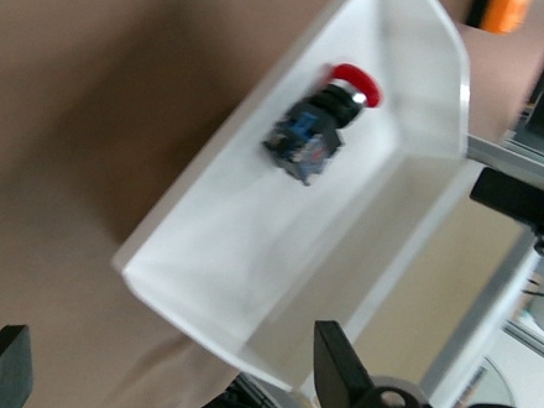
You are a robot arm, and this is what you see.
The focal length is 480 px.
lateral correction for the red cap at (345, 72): right
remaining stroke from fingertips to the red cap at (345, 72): 16.8 cm
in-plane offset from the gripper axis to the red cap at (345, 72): right by 10.4 cm; up by 10.2 cm
